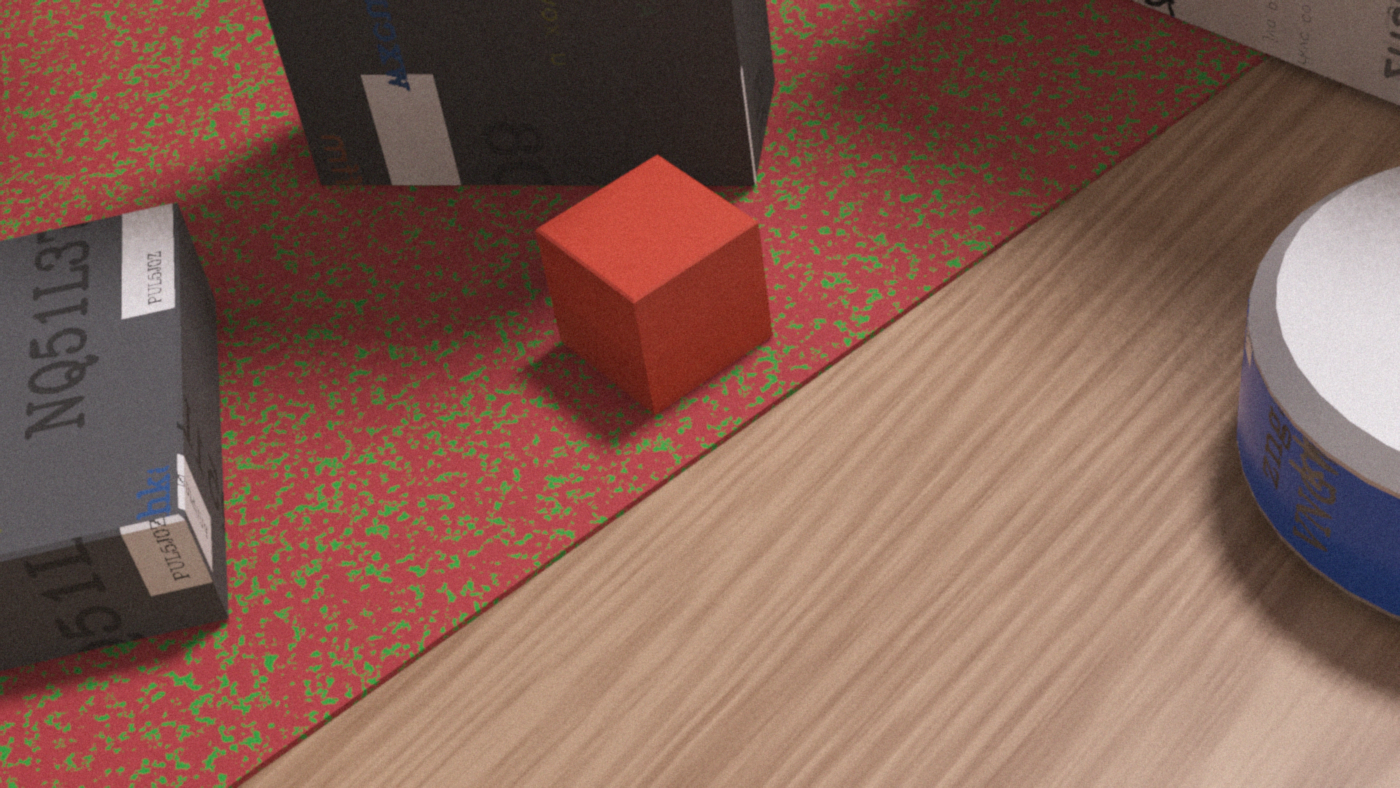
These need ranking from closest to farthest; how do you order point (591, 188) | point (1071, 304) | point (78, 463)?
point (78, 463)
point (1071, 304)
point (591, 188)

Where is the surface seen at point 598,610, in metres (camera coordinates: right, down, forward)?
(-0.017, 0.036, 0.340)

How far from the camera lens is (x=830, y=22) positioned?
44.8 cm

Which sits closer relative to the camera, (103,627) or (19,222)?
(103,627)

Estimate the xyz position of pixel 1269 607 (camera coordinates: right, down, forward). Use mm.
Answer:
(90, 34, 324)

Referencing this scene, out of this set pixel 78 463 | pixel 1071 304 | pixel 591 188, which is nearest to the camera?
pixel 78 463

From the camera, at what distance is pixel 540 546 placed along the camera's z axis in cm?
34.9

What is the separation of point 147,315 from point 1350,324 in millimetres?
205

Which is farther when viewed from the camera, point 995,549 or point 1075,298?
point 1075,298

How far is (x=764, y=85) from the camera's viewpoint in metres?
0.419

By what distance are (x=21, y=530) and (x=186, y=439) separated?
0.101ft

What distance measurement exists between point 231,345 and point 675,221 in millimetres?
95

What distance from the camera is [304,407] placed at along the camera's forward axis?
1.248ft

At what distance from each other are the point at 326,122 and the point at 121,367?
8.2 centimetres

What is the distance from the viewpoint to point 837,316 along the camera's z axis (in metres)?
0.381

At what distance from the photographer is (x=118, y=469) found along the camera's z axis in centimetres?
33.6

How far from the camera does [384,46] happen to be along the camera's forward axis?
1.306 feet

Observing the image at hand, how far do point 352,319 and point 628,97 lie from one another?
6.9 cm

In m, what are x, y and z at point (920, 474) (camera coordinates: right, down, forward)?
(0.038, 0.014, 0.353)

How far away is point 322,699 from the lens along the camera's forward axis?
1.087ft

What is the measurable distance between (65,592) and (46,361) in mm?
46

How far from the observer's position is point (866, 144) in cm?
41.6
